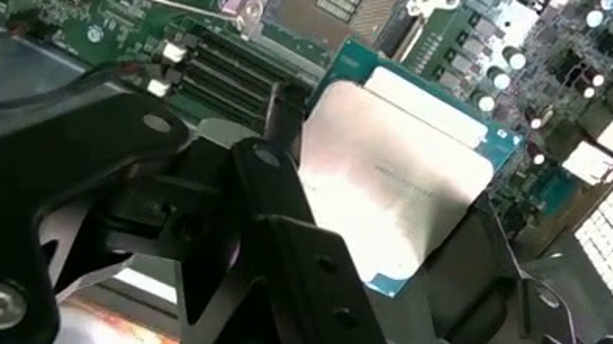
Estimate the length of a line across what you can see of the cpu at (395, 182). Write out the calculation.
Real size ≈ 4.3 cm
Edges: (303, 125), (457, 221)
Apparent size = √((457 − 303)² + (221 − 125)²) = 181 px
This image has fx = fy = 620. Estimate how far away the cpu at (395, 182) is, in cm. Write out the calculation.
Depth = focal length × real size / apparent size = 620 × 4.3 / 181 = 14.7 cm
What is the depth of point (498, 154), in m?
0.15
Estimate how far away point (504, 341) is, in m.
0.11
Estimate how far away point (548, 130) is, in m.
0.33
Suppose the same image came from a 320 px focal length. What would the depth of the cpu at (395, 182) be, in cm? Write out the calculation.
Depth = focal length × real size / apparent size = 320 × 4.3 / 181 = 7.6 cm
